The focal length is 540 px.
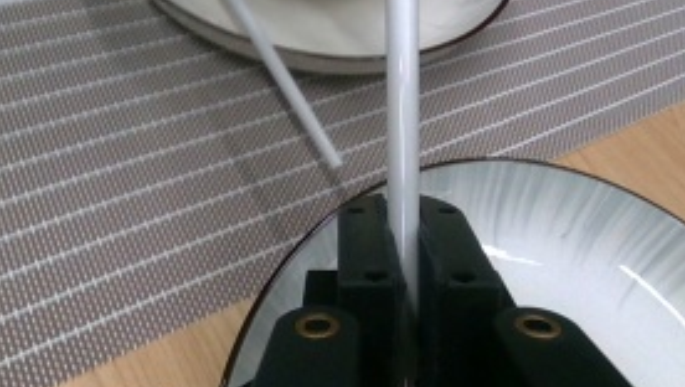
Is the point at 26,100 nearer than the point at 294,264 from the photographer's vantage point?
No

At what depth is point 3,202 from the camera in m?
0.173

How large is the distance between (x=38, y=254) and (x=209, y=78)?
92 millimetres

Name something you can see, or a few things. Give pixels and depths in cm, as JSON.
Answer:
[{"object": "white chopstick", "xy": [403, 70], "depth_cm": 9.0}, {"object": "plate", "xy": [609, 281], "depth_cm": 18.0}]

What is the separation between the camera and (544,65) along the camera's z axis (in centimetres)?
26.0

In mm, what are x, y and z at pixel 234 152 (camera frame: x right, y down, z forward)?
(-40, -15, 200)

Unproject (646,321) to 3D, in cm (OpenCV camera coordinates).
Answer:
(10.1, 4.2, 17.6)

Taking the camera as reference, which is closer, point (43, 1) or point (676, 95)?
point (43, 1)

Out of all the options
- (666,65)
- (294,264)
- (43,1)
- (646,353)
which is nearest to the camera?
(294,264)

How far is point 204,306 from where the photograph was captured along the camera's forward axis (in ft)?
0.552

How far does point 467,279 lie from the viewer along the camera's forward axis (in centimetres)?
7.6

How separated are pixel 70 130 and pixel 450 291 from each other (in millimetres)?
167

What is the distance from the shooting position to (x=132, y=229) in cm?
17.7

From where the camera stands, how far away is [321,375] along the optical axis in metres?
0.061

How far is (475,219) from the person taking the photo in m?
0.175

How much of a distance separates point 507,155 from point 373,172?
60mm

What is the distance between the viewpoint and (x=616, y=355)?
174mm

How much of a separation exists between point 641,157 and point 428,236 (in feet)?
0.648
